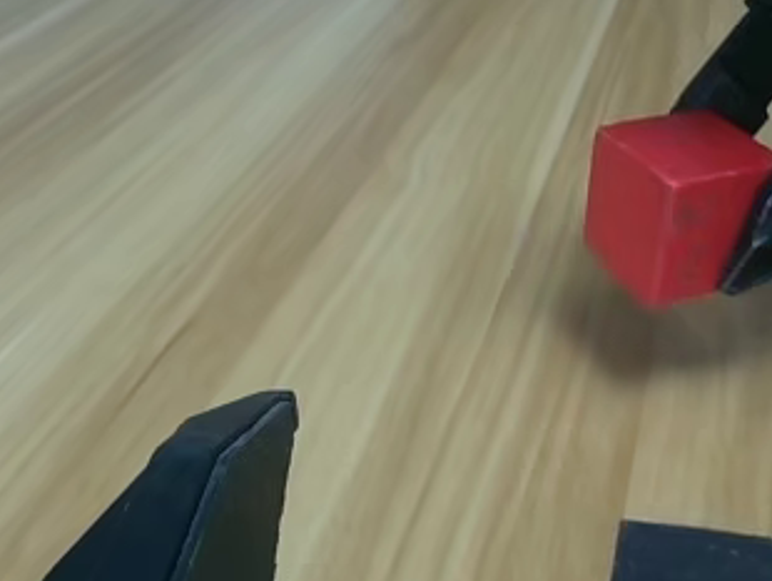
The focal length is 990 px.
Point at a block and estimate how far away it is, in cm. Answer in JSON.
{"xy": [681, 205], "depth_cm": 26.9}
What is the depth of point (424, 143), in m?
0.47
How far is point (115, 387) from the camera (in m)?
0.33
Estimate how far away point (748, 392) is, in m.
0.31
